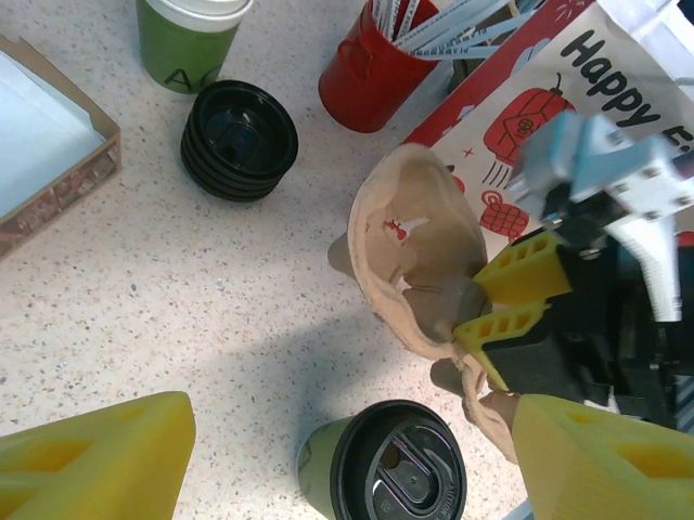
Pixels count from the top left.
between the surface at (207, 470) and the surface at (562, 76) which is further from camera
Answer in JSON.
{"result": "surface at (207, 470)"}
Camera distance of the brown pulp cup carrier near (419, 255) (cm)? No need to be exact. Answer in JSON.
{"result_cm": 28}
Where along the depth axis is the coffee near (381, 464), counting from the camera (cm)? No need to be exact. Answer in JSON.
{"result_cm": 23}
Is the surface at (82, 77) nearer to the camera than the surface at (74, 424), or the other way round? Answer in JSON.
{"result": "surface at (74, 424)"}
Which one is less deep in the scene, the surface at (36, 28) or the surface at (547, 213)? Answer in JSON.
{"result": "surface at (547, 213)"}
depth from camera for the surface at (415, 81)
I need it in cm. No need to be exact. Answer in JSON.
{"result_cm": 41}
